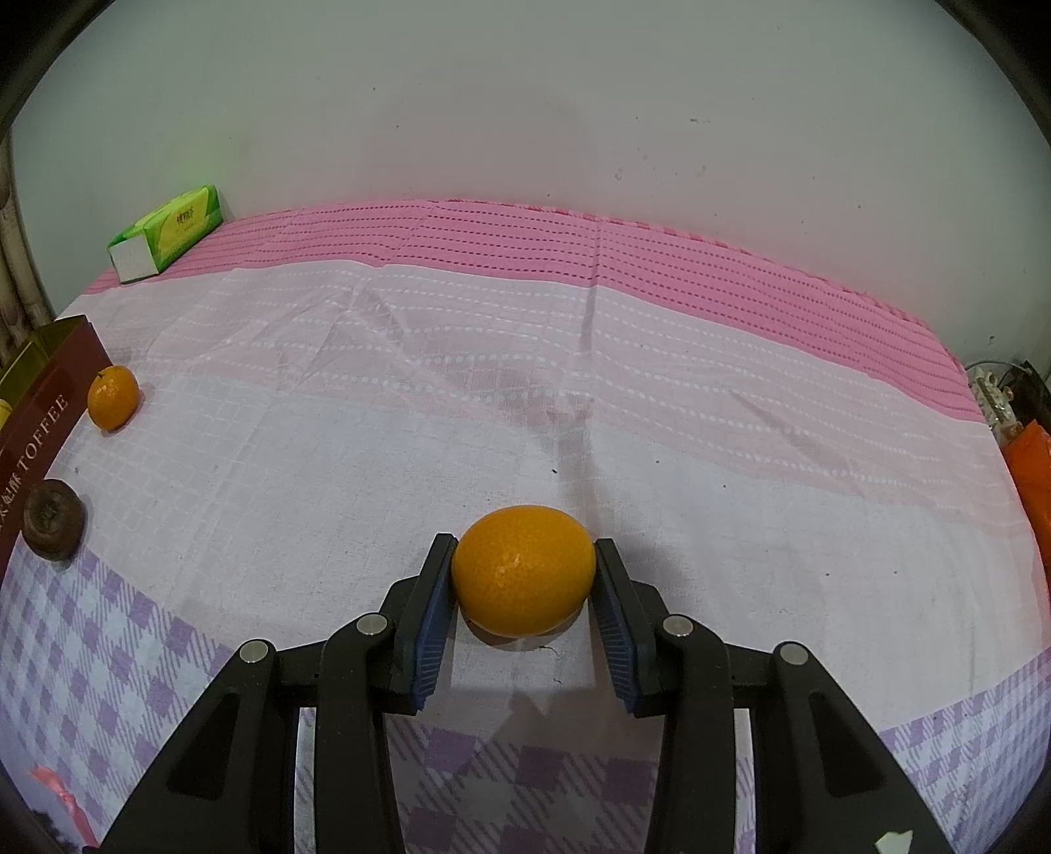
The cloth at [355, 381] lies at roughly 17.3 cm from the camera.
The depth of the orange at [523, 564] is 9.4 cm.
Edge to edge, the orange at [523, 564] spans 3.7 cm.
The cloth at [355, 381] and the orange at [523, 564] are 12.5 cm apart.
